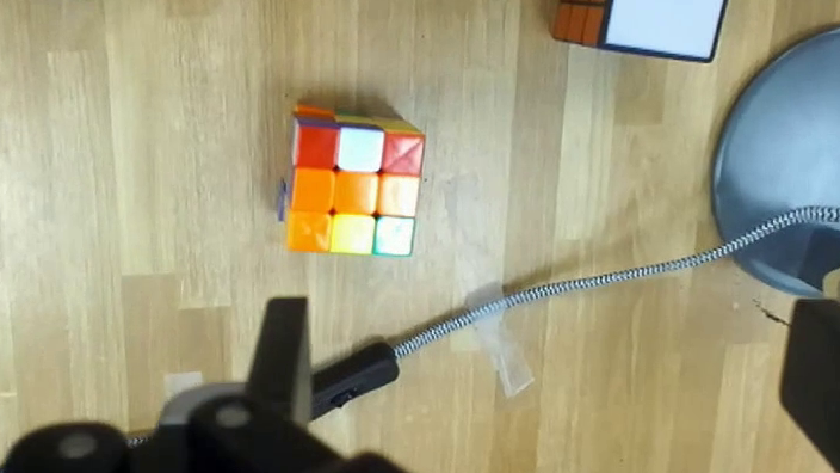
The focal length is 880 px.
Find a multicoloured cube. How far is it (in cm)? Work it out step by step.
Pixel: (358, 155)
Edges: (344, 253), (360, 116)
Size in the image = √((360 - 344)² + (253 - 116)²) = 138 px
Real size ≈ 5.9 cm
Distance = focal length × real size / size in the image = 880 × 5.9 / 138 = 37.6 cm
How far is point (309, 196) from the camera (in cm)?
36.9
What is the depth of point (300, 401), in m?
0.129
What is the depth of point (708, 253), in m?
0.458
